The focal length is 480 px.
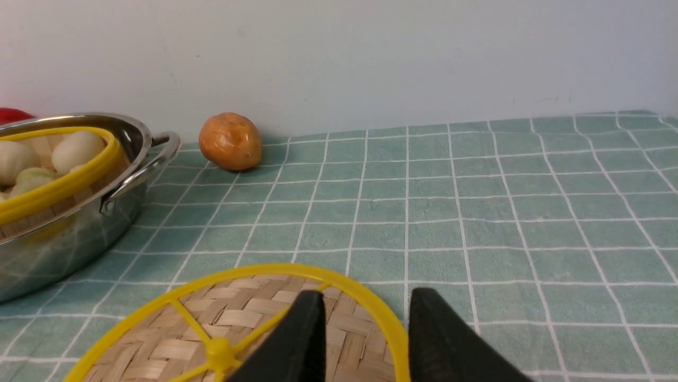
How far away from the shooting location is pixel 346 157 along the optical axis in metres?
0.52

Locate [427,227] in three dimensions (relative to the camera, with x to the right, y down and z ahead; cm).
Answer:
(6.5, 2.3, 39.7)

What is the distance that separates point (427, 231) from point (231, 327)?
0.17m

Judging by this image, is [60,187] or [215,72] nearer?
[60,187]

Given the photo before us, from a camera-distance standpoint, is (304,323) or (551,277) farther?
(551,277)

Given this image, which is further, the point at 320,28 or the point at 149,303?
the point at 320,28

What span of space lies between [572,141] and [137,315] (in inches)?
16.64

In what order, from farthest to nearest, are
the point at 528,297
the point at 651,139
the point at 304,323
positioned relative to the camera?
the point at 651,139
the point at 528,297
the point at 304,323

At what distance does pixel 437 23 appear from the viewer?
0.48m

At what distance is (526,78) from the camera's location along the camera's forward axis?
510mm

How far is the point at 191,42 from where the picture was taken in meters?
0.53

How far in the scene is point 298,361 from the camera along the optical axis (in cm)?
8.3

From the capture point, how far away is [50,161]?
0.50 meters

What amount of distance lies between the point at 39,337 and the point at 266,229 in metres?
0.18

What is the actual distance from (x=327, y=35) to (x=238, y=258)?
0.26 meters

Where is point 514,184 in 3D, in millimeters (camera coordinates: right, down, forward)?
(148, -13, 431)

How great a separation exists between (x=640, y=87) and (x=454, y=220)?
0.900ft

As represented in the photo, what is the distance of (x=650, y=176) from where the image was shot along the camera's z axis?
0.42m

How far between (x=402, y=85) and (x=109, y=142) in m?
0.30

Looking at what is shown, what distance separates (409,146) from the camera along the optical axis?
1.709 ft

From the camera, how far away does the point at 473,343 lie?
0.288 ft

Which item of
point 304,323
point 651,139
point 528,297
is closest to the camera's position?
point 304,323

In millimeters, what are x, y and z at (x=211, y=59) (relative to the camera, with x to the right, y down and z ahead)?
(-154, -156, 537)
